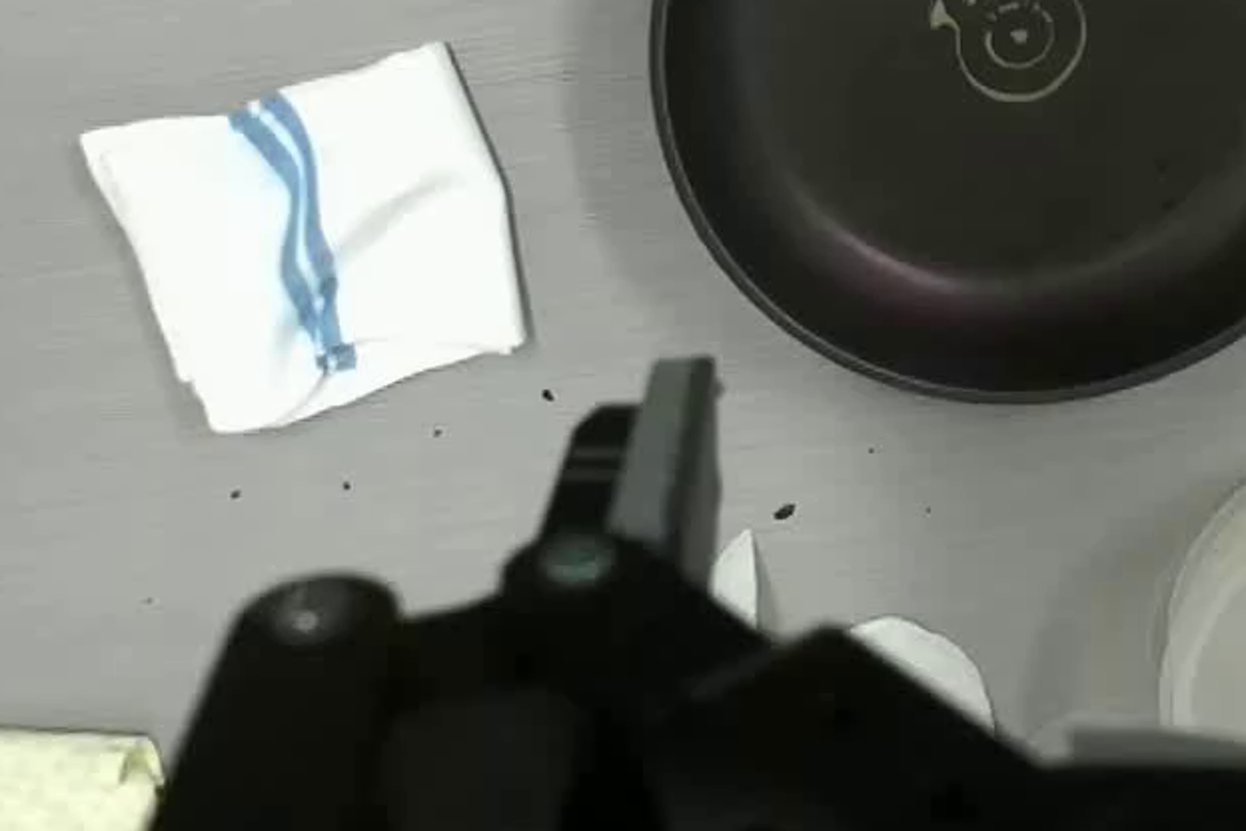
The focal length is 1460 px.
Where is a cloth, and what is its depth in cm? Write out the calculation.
Pixel: (306, 208)
Edge pixels: (148, 291), (499, 175)
Apparent span = √((499 − 148)² + (291 − 175)²) = 370 px
Actual span ≈ 17.3 cm
Depth = focal length × actual span ÷ apparent span = 1460 × 17.3 ÷ 370 = 68.3 cm
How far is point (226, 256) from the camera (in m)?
0.666
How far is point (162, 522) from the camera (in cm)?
72.5
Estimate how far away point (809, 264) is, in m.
0.654
